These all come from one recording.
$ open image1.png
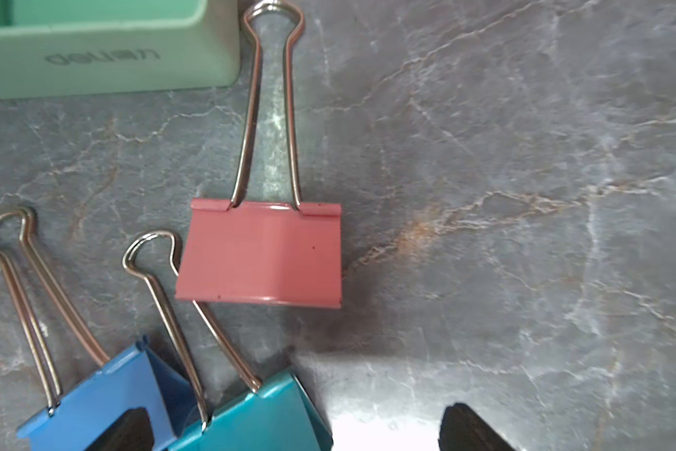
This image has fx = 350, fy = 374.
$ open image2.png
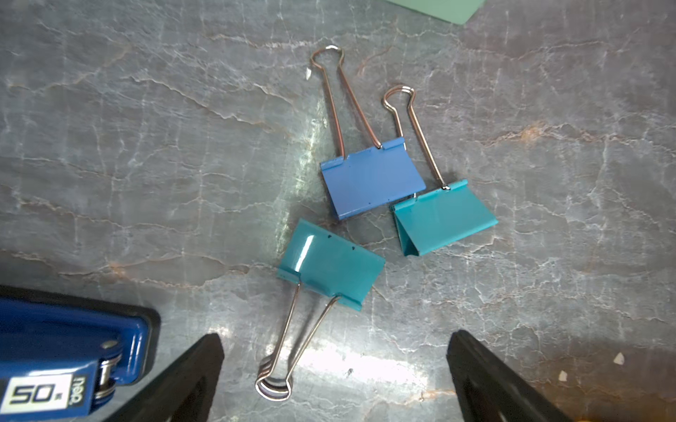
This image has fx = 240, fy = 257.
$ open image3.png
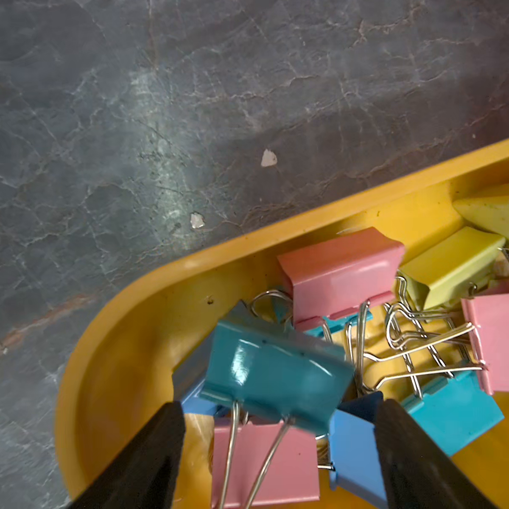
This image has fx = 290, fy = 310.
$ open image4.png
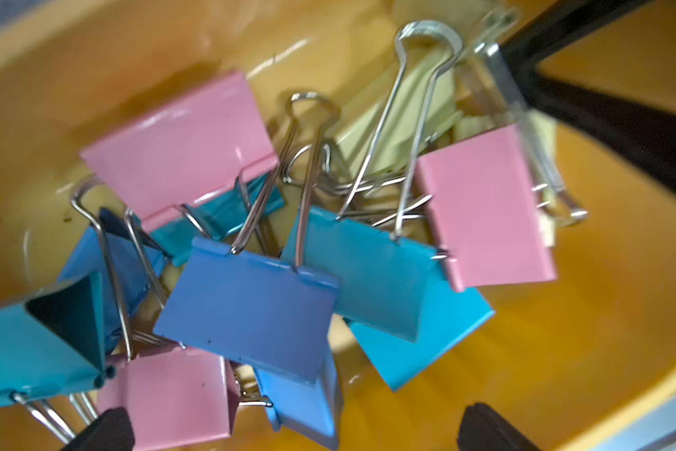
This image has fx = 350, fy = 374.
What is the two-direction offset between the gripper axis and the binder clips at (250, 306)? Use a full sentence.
The move is 1.4 centimeters to the left and 1.9 centimeters up.
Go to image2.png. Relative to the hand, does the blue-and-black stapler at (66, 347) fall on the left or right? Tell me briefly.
Pretty sure it's left.
